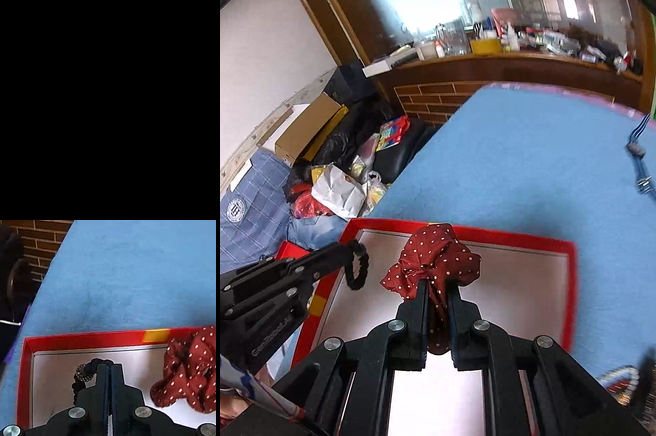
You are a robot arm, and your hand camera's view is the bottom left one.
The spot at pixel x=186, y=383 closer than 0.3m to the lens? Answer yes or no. yes
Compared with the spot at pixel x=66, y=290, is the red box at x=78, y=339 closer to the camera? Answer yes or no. yes
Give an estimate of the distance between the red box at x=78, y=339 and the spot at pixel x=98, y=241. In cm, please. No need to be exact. 22
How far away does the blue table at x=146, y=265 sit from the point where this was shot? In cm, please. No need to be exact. 32
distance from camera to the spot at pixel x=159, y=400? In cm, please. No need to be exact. 14
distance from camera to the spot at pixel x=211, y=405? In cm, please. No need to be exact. 13
